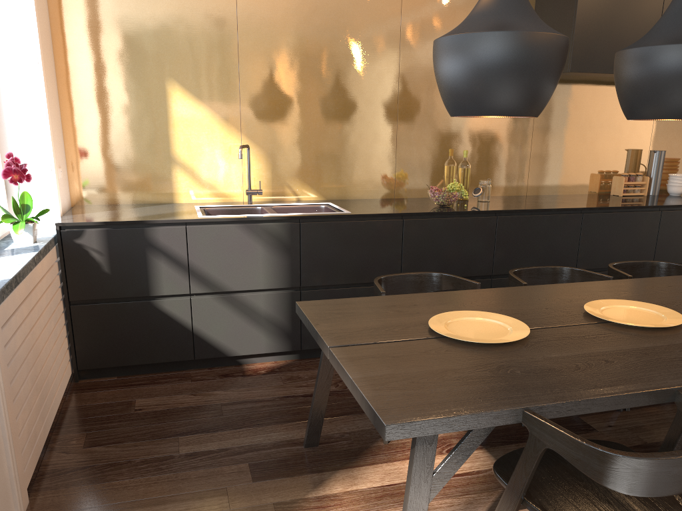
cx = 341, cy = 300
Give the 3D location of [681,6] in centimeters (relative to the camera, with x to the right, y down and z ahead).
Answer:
(112, -97, 194)

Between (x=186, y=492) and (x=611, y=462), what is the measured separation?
5.22 feet

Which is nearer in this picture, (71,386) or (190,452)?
(190,452)

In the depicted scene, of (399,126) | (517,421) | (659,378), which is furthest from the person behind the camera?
(399,126)

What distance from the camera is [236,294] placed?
3.38m

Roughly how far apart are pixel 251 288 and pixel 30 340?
1254mm

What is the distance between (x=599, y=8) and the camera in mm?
3730

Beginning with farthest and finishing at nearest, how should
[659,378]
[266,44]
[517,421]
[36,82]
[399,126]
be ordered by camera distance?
[399,126] → [266,44] → [36,82] → [659,378] → [517,421]

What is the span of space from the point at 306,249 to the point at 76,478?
1681mm

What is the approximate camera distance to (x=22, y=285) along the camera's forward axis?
2.35 meters

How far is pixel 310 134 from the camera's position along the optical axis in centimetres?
393

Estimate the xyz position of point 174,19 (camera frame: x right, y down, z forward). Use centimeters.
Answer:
(-100, -168, 352)

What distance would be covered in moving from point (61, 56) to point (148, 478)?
2.52m

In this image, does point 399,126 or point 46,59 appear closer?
point 46,59

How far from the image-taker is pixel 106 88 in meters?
3.52

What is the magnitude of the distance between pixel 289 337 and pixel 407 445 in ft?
3.77

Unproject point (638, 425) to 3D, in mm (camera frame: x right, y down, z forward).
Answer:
(1442, 611, 2857)

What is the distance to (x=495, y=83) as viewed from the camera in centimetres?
171

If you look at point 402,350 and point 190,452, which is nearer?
point 402,350

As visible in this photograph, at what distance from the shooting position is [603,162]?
459 centimetres

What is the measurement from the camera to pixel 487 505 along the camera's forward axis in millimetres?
2238

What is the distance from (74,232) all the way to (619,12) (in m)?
3.57

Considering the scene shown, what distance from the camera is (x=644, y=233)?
403 centimetres
